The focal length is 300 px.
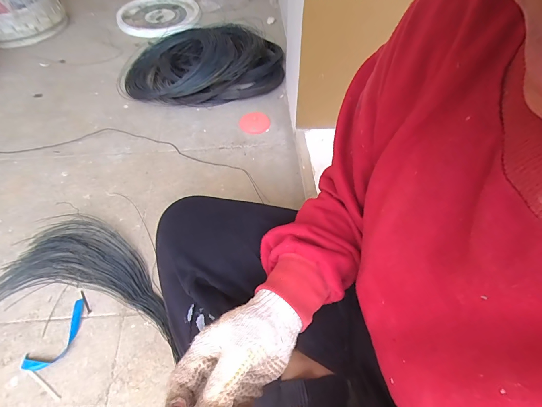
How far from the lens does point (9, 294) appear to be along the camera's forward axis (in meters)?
0.516

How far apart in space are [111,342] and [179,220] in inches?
10.27

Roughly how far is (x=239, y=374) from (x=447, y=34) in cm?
29.0

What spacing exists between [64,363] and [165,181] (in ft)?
1.217

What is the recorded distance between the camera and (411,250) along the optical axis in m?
0.240

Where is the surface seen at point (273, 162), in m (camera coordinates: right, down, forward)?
(0.006, -0.098, 0.722)

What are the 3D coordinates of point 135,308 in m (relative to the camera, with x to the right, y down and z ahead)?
(-0.229, 0.178, 0.513)

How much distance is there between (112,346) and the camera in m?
0.489

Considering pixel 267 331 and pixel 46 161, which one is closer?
pixel 267 331

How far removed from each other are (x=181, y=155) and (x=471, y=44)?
633mm

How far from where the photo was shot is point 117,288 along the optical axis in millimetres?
526

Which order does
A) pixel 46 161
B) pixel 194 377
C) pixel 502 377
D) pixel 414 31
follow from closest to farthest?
pixel 502 377 < pixel 414 31 < pixel 194 377 < pixel 46 161

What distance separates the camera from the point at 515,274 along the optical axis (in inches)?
6.24

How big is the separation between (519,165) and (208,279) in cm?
31.3

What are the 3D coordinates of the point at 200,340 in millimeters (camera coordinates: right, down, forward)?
(-66, 128, 283)

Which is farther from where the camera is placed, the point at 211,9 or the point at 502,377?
the point at 211,9

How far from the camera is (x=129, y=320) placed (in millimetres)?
510

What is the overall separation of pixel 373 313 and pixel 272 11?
4.767 feet

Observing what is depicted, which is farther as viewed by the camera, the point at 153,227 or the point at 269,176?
the point at 269,176

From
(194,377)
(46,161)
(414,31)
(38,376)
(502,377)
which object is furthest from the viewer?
(46,161)

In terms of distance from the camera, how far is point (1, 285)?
1.725 feet

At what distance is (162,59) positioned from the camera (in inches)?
35.05

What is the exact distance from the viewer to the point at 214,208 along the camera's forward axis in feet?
1.404
